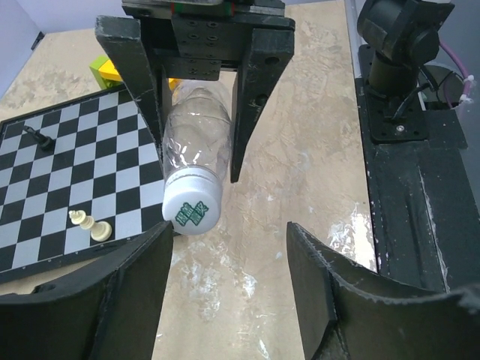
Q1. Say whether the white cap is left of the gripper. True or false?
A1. True

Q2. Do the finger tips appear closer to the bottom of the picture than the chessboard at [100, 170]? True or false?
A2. True

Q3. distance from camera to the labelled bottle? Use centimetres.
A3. Approximately 17.1 cm

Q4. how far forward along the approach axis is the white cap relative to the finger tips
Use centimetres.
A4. Approximately 0.8 cm

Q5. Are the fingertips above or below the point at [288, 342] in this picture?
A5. Above

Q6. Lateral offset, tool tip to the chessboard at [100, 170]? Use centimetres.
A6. Left by 20.3 cm

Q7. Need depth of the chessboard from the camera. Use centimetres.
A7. Approximately 43.0 cm

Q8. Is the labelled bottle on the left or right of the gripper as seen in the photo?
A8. Left

